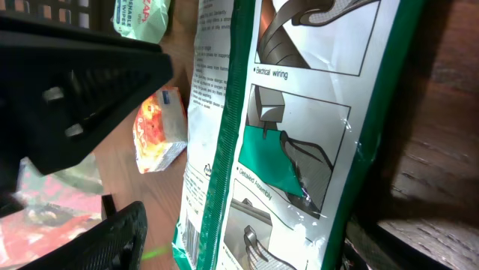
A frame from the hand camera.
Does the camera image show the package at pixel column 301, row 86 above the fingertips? yes
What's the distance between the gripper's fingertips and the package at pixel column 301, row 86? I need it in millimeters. approximately 58 mm
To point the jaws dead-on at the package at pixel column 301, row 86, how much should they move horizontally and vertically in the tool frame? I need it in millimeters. 25 mm to the right, 49 mm up
